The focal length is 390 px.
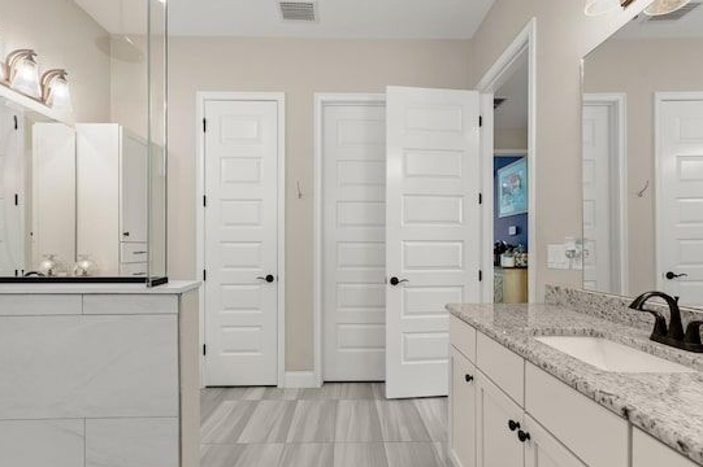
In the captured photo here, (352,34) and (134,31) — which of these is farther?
(352,34)

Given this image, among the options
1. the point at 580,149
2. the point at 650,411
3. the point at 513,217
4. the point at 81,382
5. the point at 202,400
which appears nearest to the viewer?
the point at 650,411

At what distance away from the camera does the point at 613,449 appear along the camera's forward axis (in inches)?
30.9

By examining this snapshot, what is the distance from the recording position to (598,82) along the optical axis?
1676 millimetres

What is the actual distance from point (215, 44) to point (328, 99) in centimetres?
105

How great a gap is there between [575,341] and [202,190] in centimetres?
283

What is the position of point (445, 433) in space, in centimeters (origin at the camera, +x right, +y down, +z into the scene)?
(58, 124, 241)

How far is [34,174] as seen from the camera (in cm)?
134

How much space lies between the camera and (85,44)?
1425mm

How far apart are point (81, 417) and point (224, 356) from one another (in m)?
2.02

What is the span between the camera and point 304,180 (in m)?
3.26

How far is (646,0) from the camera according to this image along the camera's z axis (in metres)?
1.45

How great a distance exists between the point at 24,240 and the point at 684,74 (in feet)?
7.58

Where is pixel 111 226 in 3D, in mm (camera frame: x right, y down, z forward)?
(-866, -25, 1395)

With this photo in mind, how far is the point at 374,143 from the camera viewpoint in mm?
3352

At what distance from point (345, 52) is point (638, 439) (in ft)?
10.7

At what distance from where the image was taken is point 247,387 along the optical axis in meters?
3.25

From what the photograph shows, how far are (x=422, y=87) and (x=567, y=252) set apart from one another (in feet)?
6.51

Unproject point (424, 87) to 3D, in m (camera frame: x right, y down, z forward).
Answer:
(0.62, -1.24, 3.32)

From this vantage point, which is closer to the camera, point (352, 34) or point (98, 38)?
point (98, 38)

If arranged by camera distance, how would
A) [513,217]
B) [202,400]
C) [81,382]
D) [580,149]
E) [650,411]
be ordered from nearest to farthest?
[650,411] < [81,382] < [580,149] < [202,400] < [513,217]

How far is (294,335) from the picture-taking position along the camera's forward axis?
3.25 meters
